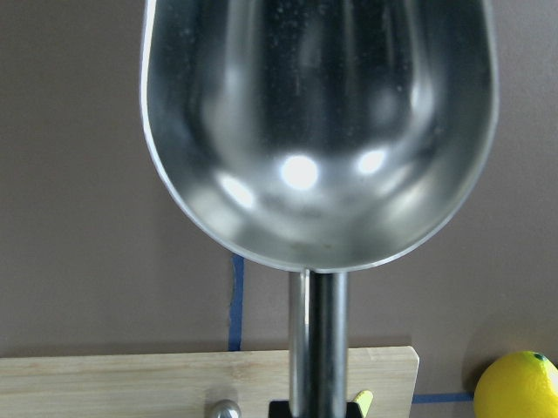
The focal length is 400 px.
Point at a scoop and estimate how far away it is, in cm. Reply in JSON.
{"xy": [320, 131], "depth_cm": 14.1}
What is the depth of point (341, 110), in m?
0.141
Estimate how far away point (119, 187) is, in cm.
27.2
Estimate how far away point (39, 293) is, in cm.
29.1
